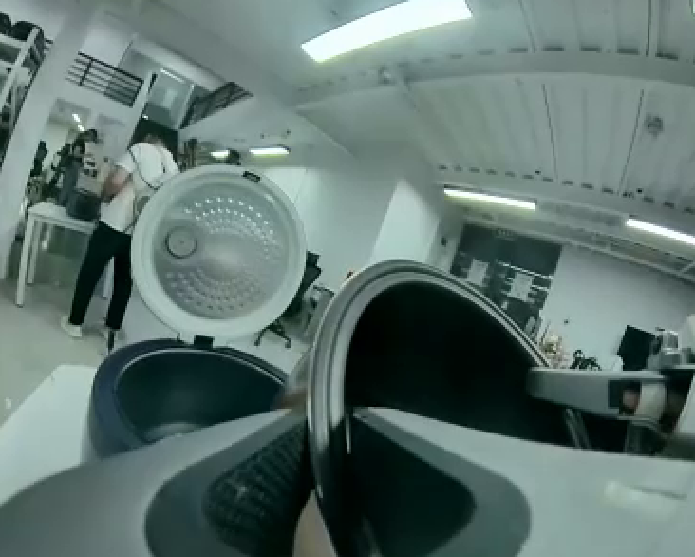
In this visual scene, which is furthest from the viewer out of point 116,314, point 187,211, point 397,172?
point 397,172

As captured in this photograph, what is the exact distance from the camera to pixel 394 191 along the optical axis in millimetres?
3550

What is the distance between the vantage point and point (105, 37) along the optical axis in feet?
12.950

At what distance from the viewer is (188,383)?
14.44 inches

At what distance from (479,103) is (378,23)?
1.391m

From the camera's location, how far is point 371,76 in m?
2.310

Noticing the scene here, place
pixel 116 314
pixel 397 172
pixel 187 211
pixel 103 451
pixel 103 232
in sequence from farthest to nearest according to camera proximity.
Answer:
pixel 397 172
pixel 116 314
pixel 103 232
pixel 187 211
pixel 103 451

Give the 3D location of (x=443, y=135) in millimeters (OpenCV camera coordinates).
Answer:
(1121, -1627, 3028)

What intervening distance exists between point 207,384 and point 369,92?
108.49 inches

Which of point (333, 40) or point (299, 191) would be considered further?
point (299, 191)

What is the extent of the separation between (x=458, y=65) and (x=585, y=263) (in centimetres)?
376.5

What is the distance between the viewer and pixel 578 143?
6.943 feet

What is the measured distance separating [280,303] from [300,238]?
11.5cm

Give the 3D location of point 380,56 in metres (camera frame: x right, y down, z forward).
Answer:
(0.309, -1.875, 2.054)

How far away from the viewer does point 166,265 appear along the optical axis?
364 mm

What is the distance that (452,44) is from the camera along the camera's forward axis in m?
1.669

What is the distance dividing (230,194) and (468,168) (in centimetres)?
388.4

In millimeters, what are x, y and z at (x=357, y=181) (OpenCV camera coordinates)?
(158, -1368, 3923)

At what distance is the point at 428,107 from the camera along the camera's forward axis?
2.584 metres

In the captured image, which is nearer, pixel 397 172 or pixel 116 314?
pixel 116 314

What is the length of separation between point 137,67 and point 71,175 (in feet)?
12.490

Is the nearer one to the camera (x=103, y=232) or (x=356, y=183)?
(x=103, y=232)

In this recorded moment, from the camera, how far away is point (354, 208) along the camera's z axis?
12.747 feet
